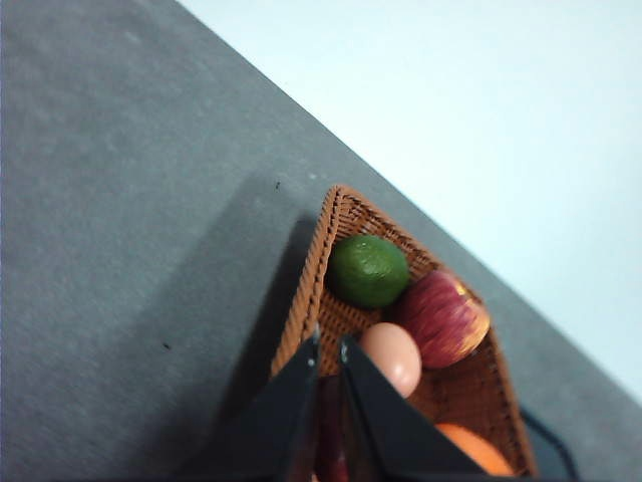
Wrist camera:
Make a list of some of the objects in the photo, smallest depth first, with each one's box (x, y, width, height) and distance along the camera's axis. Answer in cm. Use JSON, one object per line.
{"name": "brown egg", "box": [359, 322, 62, 76], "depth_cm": 30.9}
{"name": "green avocado", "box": [327, 235, 82, 74], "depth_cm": 35.0}
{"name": "red yellow apple", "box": [397, 270, 94, 99], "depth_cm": 35.7}
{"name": "brown wicker basket", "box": [272, 185, 265, 290], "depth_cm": 36.1}

